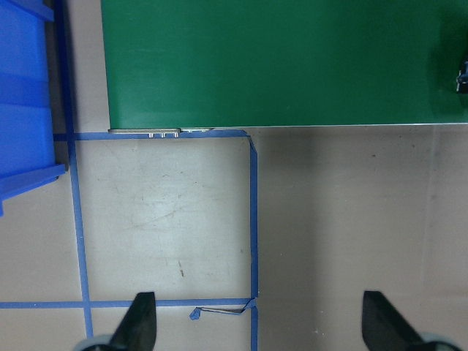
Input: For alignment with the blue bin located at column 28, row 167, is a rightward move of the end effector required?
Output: no
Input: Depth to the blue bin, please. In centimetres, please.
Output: It's 38.6 cm away.
